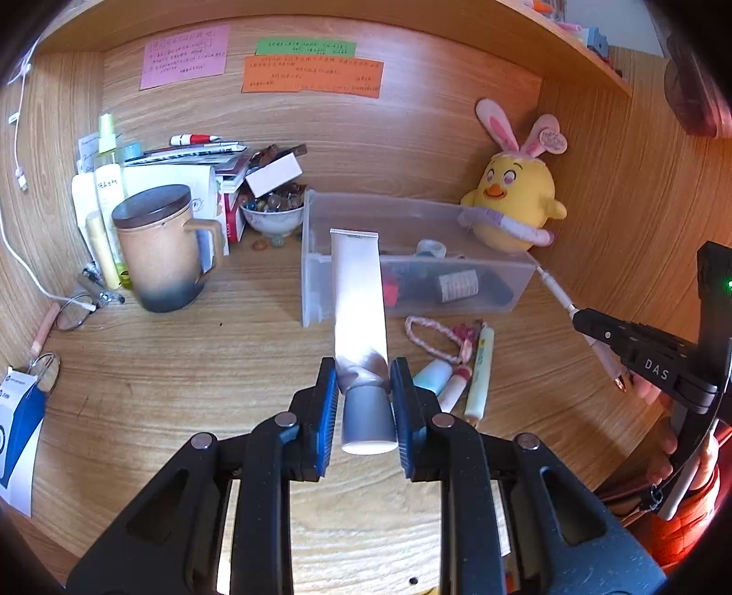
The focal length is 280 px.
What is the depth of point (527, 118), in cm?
40.3
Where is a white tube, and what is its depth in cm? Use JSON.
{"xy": [357, 293], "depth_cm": 14.3}
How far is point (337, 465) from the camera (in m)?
0.166
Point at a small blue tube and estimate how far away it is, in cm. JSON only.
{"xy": [435, 371], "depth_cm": 22.4}
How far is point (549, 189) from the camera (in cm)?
35.2
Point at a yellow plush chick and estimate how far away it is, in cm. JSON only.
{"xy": [515, 197], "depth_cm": 36.9}
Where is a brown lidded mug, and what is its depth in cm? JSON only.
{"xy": [158, 247], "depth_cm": 20.2}
